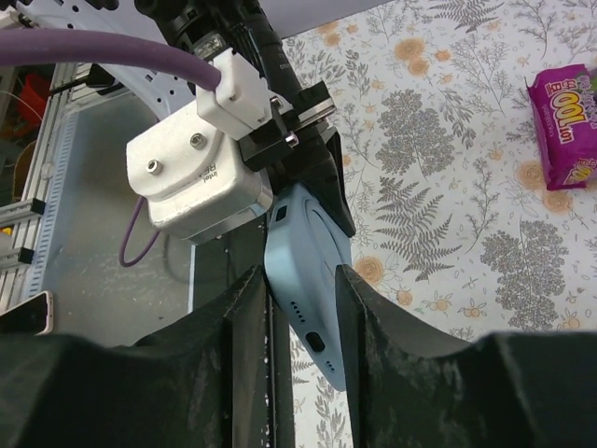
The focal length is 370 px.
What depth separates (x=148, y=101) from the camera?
44.6cm

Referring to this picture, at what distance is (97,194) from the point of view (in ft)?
2.336

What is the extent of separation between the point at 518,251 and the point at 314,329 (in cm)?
37.8

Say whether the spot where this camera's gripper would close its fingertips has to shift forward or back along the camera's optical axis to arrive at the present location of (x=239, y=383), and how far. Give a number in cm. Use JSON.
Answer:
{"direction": "back", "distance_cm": 5.3}

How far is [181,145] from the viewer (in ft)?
0.422

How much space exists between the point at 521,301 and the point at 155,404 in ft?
1.471

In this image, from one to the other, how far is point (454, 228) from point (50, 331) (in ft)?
2.212

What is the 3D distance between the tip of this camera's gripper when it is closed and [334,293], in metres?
0.030

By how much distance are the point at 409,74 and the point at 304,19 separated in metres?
0.255

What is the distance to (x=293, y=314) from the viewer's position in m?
0.140

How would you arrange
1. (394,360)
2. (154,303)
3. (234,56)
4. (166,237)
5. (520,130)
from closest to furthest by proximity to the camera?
(394,360) < (234,56) < (520,130) < (154,303) < (166,237)

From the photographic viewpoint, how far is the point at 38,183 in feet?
2.600

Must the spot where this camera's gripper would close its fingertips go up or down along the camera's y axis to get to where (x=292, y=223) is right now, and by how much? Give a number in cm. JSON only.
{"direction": "up", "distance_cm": 2.1}

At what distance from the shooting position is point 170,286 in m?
0.576

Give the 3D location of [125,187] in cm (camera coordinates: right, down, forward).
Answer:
(-33.6, -7.8, 69.1)

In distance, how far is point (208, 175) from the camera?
0.125 meters

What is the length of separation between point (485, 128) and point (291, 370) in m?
0.411

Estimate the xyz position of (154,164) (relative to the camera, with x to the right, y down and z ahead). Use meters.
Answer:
(-0.053, -0.023, 0.131)

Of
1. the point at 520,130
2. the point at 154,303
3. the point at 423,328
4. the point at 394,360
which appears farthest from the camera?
the point at 154,303

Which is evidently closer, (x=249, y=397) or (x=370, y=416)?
(x=370, y=416)

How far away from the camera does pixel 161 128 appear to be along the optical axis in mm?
135

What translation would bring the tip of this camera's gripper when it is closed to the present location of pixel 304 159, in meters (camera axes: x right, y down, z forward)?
(0.003, -0.052, 0.026)

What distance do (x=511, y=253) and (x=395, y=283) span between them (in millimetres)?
139

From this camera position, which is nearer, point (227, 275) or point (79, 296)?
point (227, 275)

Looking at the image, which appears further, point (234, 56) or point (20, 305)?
point (20, 305)

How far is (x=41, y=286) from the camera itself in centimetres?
67.7

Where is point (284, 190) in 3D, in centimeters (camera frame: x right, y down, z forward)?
(-0.9, -2.0, 19.9)
